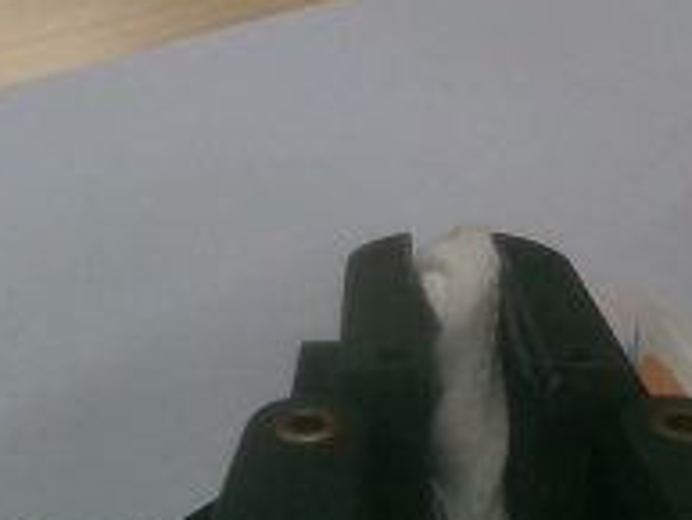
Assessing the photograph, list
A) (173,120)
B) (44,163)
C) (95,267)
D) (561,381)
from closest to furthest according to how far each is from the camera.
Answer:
1. (561,381)
2. (95,267)
3. (44,163)
4. (173,120)

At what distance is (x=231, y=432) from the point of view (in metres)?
0.192

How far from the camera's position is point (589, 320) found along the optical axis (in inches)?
3.30

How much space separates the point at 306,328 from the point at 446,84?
0.133 meters

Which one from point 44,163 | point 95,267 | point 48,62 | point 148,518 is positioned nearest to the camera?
point 148,518

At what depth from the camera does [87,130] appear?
0.844 ft

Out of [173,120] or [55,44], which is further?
[55,44]

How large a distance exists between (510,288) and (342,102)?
0.678 feet

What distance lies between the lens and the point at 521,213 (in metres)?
0.259

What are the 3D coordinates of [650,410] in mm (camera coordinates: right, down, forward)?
(29, 14, 72)

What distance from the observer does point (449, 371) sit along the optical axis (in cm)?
9.1

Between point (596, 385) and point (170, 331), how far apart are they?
152 millimetres

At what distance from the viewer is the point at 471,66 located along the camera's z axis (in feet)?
1.031

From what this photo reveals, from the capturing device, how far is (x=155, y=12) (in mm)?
348

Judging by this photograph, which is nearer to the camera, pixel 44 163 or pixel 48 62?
pixel 44 163

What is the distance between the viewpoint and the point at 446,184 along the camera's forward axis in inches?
10.35

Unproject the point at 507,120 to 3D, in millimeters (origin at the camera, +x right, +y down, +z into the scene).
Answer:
(61, -53, 293)

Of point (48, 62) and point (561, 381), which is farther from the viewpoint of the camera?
point (48, 62)

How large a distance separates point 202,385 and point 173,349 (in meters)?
0.013

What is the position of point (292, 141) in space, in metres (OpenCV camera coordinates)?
(-0.018, -0.041, 0.267)

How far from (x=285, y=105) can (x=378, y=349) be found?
0.211 m

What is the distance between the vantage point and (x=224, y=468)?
7.30 inches
